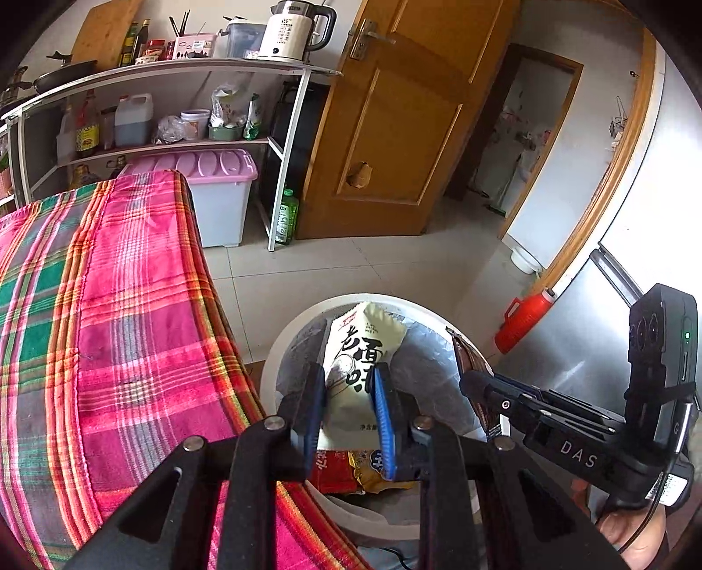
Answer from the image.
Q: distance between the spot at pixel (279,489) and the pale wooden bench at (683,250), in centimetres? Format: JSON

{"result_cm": null}

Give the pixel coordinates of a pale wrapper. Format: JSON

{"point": [358, 351]}

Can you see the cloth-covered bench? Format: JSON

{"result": true}

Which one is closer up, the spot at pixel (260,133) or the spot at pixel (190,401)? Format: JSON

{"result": "spot at pixel (190,401)"}

